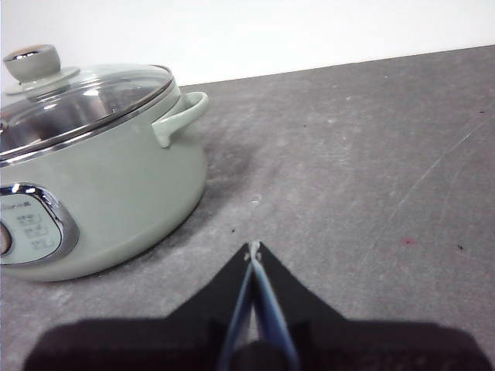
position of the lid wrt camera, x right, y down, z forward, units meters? (-0.198, -0.075, 0.329)
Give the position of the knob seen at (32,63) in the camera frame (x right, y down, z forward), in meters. (-0.197, -0.108, 0.311)
